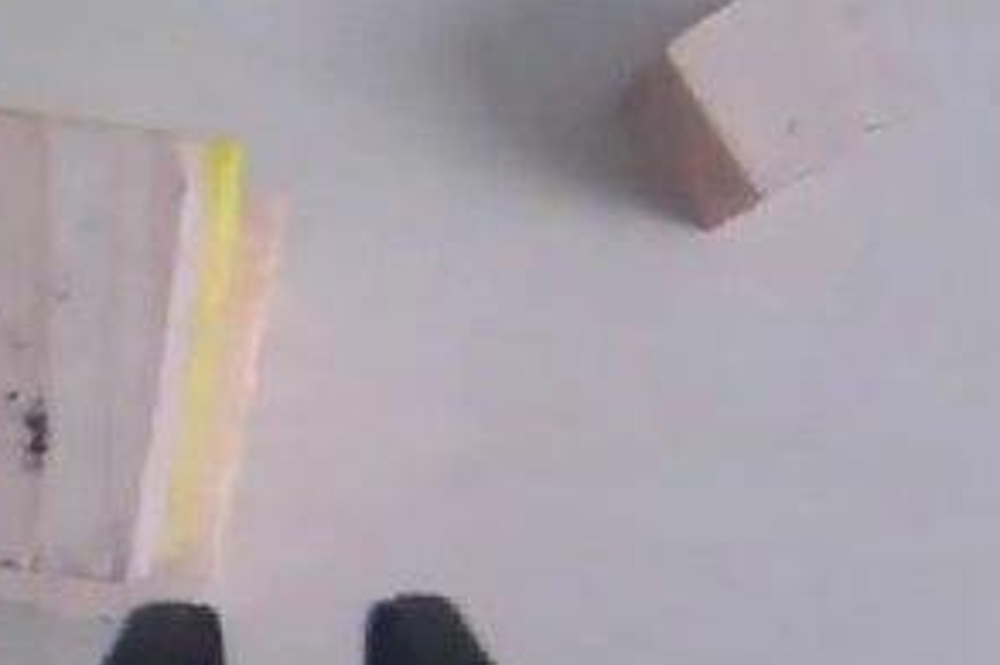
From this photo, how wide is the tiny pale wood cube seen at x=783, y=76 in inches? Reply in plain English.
Best guess: 2.1 inches.
